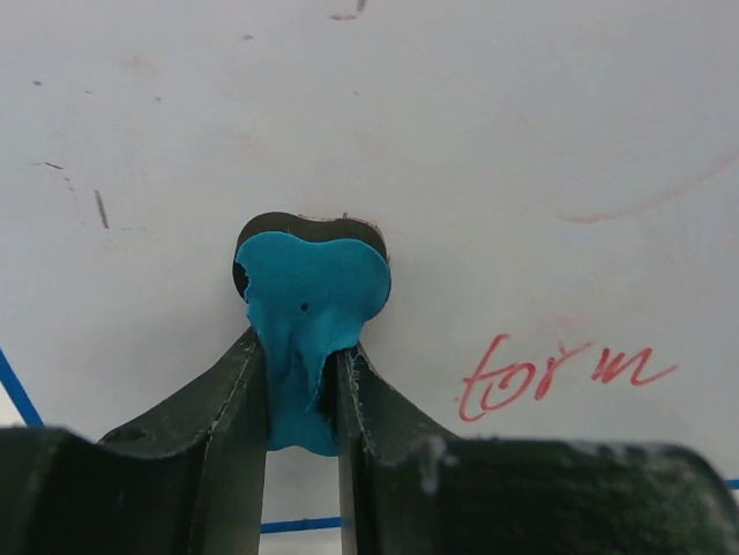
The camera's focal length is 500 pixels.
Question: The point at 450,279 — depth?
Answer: 15.0 centimeters

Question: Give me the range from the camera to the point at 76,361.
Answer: 15.1 centimeters

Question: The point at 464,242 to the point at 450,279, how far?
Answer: 1.2 centimeters

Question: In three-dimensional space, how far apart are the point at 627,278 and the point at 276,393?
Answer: 10.9 centimeters

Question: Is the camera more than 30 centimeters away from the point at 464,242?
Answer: No

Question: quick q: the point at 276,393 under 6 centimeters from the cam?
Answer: No

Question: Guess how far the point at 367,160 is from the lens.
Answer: 12.9 centimeters

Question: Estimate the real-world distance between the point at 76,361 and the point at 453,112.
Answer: 13.5 centimeters

